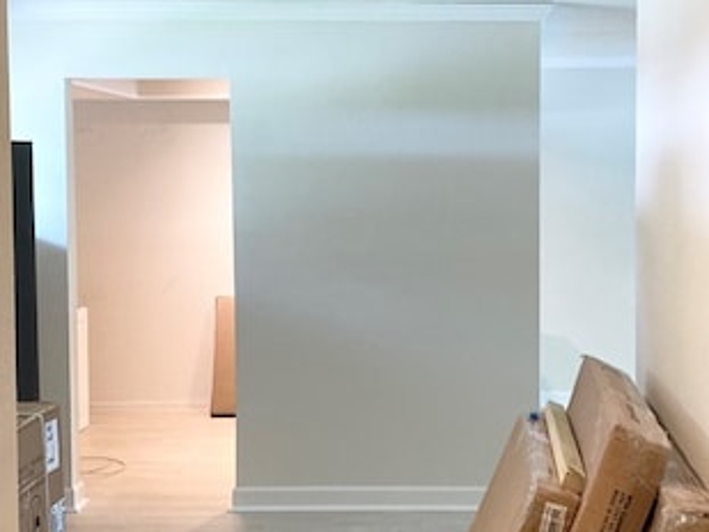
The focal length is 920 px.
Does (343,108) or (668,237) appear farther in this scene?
(343,108)

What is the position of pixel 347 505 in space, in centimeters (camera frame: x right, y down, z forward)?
(-2, 119, 469)

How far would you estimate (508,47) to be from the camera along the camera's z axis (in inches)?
175

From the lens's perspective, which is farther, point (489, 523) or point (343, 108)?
point (343, 108)

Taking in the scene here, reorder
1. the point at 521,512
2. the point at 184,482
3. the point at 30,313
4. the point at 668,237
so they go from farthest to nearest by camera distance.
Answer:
the point at 184,482, the point at 30,313, the point at 668,237, the point at 521,512

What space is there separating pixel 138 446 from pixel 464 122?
118 inches

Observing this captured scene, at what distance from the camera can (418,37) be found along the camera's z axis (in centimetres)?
447

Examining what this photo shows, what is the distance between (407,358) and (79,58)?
2.19m

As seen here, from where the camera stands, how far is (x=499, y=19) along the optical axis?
4.42 m

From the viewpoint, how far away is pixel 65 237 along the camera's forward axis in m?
4.68

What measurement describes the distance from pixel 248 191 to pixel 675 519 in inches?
123

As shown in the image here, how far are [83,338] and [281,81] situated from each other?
2957 mm

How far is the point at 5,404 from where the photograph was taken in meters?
1.49

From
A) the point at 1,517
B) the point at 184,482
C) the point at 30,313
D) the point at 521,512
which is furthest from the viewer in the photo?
the point at 184,482

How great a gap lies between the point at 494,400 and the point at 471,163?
1184mm

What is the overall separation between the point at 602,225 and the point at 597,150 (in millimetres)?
513

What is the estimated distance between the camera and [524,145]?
4472 millimetres

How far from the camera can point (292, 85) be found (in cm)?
454

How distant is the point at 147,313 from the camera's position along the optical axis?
22.6 feet

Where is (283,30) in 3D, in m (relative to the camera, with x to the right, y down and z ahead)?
(-0.34, -1.15, 4.52)

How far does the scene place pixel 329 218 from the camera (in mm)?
4606

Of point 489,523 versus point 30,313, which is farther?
point 30,313

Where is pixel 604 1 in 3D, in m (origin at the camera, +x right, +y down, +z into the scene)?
(1.18, -1.25, 4.22)
